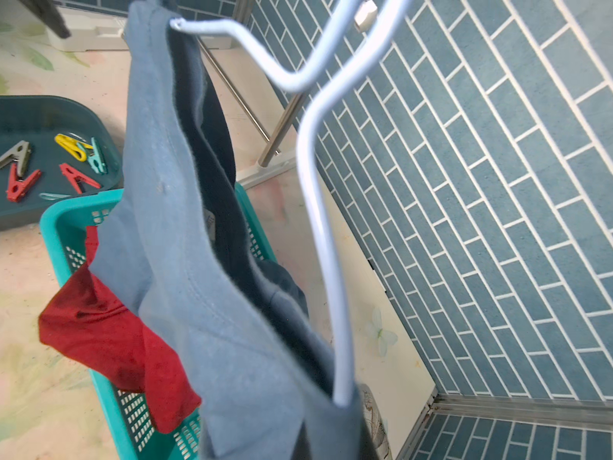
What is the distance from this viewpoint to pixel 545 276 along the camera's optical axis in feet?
1.459

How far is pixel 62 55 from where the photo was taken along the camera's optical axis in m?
0.536

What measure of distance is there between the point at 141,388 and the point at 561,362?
723 millimetres

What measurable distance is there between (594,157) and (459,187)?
196mm

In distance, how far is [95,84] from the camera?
545 mm

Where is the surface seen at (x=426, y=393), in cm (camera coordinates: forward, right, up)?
(67.2, 33.3, -42.0)

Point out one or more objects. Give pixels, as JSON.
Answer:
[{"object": "hanger", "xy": [320, 238]}]

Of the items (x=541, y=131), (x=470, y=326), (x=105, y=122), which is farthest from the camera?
(x=470, y=326)

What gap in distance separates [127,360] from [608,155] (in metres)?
0.705

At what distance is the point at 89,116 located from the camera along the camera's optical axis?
46.1 centimetres

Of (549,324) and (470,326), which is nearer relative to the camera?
(549,324)

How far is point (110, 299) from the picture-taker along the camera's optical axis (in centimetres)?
32.7

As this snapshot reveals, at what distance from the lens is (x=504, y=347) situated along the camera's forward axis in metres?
0.532

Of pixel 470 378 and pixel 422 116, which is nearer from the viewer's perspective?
pixel 422 116

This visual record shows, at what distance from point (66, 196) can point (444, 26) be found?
0.690m

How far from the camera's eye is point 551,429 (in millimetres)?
464

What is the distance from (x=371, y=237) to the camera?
2.360 ft

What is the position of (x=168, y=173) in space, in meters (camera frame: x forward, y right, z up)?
(0.110, -0.055, 0.021)
